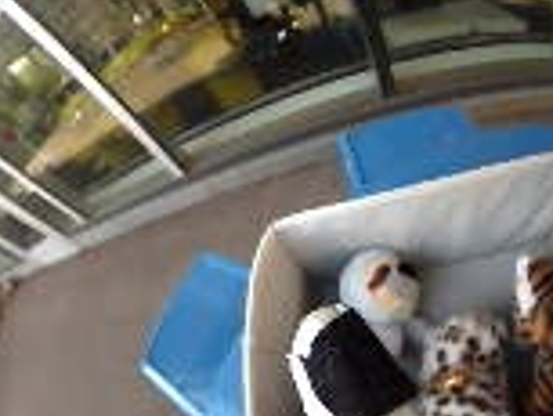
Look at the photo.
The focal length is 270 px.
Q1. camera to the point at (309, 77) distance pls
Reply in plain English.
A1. The z-distance from the camera to the point at (309, 77) is 1.47 m.

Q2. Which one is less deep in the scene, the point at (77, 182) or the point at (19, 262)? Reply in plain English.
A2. Between the point at (77, 182) and the point at (19, 262), the one closer to the camera is the point at (77, 182).

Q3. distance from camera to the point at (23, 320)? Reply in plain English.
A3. From where the picture was taken, the point at (23, 320) is about 1.96 m away.

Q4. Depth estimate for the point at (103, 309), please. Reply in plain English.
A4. From the viewpoint of this photo, the point at (103, 309) is 1.59 m away.

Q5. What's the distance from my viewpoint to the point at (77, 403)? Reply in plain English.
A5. The point at (77, 403) is at a depth of 1.16 m.

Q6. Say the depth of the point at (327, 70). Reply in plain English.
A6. The picture puts the point at (327, 70) at a depth of 1.44 m.

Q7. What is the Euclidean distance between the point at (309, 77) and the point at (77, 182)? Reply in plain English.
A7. The distance separating the point at (309, 77) and the point at (77, 182) is roughly 1.76 m.

